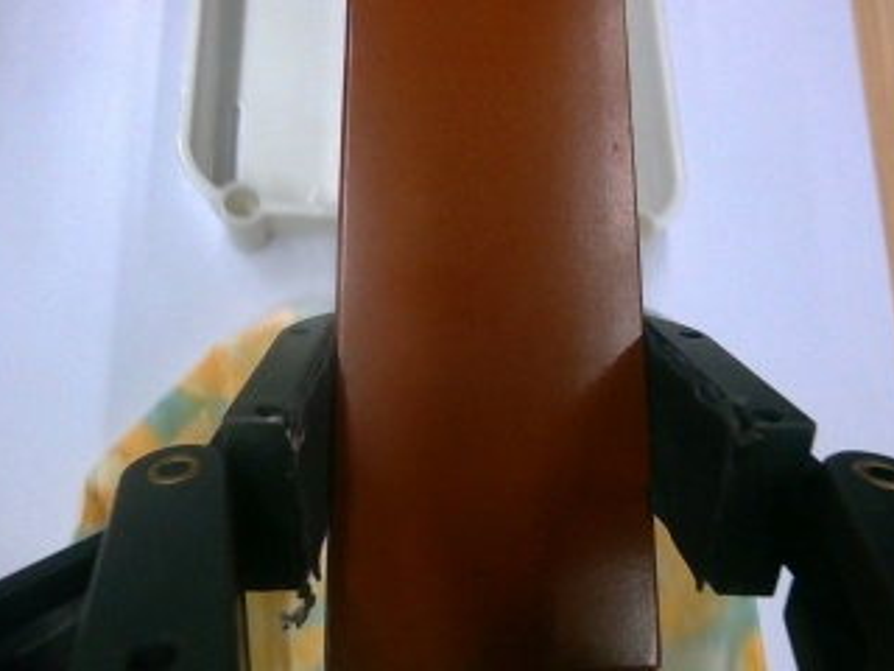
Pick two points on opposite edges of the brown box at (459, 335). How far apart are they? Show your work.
Actual size ≈ 4.0 cm
Edge pixels: (339, 335), (641, 335)
Apparent size = 641 − 339 = 302 px
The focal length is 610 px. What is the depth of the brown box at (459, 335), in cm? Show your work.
Depth = focal length × actual size ÷ apparent size = 610 × 4.0 ÷ 302 = 8.1 cm
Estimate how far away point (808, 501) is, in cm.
6.5
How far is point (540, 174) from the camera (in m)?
0.08
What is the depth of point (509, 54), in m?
0.09
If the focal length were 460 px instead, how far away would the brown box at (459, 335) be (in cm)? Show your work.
Depth = focal length × actual size ÷ apparent size = 460 × 4.0 ÷ 302 = 6.1 cm
